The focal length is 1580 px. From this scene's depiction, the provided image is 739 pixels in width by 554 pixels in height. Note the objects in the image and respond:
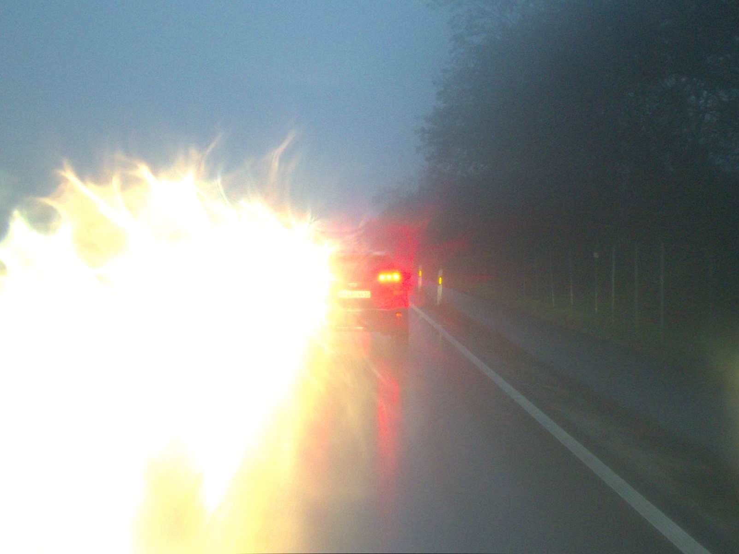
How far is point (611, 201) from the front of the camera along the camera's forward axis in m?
50.3

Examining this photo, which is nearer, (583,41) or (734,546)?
(734,546)

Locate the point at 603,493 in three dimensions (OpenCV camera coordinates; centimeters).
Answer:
(153, 141, 1035)

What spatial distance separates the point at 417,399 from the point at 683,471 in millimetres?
11781

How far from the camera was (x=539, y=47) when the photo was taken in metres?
31.5

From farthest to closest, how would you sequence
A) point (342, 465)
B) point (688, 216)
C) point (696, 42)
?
point (688, 216), point (696, 42), point (342, 465)

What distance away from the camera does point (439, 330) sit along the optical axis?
23978mm

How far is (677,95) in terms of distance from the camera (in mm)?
26816

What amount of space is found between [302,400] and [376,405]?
1111 mm

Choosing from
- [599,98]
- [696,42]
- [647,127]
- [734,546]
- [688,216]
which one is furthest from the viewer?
[688,216]

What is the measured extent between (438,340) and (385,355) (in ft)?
2.78

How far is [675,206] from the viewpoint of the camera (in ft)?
140

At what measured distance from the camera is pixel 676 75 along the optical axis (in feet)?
94.2

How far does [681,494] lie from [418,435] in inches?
527

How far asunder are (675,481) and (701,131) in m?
25.2

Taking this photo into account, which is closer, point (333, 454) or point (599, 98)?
point (333, 454)

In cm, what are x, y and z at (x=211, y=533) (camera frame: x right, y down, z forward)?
(-85, 137, 850)

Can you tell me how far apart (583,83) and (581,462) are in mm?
20719

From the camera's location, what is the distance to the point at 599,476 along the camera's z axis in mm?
11102

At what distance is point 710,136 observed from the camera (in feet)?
117

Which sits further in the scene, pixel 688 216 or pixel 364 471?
pixel 688 216

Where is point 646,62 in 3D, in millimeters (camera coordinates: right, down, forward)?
(5445, -4194, 31099)

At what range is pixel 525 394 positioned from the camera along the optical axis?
1743 cm
